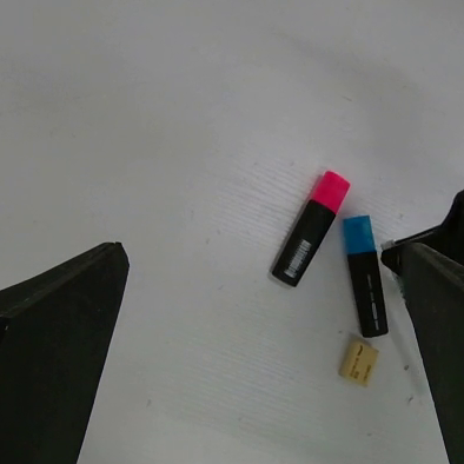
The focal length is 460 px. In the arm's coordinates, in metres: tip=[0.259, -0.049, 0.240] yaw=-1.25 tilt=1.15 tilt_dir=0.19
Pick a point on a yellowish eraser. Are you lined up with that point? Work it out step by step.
Yellowish eraser: pixel (360, 359)
Going straight down, the gripper lands at: (188, 290)
Error right in the picture: about 0.143 m
Error up in the picture: about -0.055 m
Picture right, in the arm's axes = (cos(yaw), sin(yaw)) = (cos(-1.25), sin(-1.25)) = (0.315, -0.949)
Picture up, in the arm's axes = (-sin(yaw), cos(yaw)) = (0.949, 0.315)
Move = error right * picture right + error up * picture up = 0.143 * (0.315, -0.949) + (-0.055) * (0.949, 0.315) = (-0.007, -0.153) m
New position = tip + move = (0.259, -0.049) + (-0.007, -0.153) = (0.252, -0.202) m
Distance to move = sqrt((-0.007)^2 + (-0.153)^2) = 0.153 m
Lined up (within 0.02 m)? 0.153 >= 0.02, so no
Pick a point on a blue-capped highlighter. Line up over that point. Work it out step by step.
Blue-capped highlighter: pixel (357, 227)
Going straight down, the gripper lands at: (188, 290)
Error right in the picture: about 0.142 m
Error up in the picture: about 0.055 m
Picture right, in the arm's axes = (cos(yaw), sin(yaw)) = (cos(-1.25), sin(-1.25)) = (0.315, -0.949)
Picture up, in the arm's axes = (-sin(yaw), cos(yaw)) = (0.949, 0.315)
Move = error right * picture right + error up * picture up = 0.142 * (0.315, -0.949) + 0.055 * (0.949, 0.315) = (0.097, -0.117) m
New position = tip + move = (0.259, -0.049) + (0.097, -0.117) = (0.356, -0.166) m
Distance to move = sqrt(0.097^2 + (-0.117)^2) = 0.152 m
Lined up to begin with (within 0.02 m)? 0.152 >= 0.02, so no
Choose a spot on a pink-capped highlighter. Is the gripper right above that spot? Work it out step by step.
Pink-capped highlighter: pixel (320, 210)
Going straight down, the gripper lands at: (188, 290)
Error right in the picture: about 0.107 m
Error up in the picture: about 0.068 m
Picture right, in the arm's axes = (cos(yaw), sin(yaw)) = (cos(-1.25), sin(-1.25)) = (0.315, -0.949)
Picture up, in the arm's axes = (-sin(yaw), cos(yaw)) = (0.949, 0.315)
Move = error right * picture right + error up * picture up = 0.107 * (0.315, -0.949) + 0.068 * (0.949, 0.315) = (0.098, -0.080) m
New position = tip + move = (0.259, -0.049) + (0.098, -0.080) = (0.357, -0.129) m
Distance to move = sqrt(0.098^2 + (-0.080)^2) = 0.127 m
Lined up (within 0.02 m)? 0.127 >= 0.02, so no
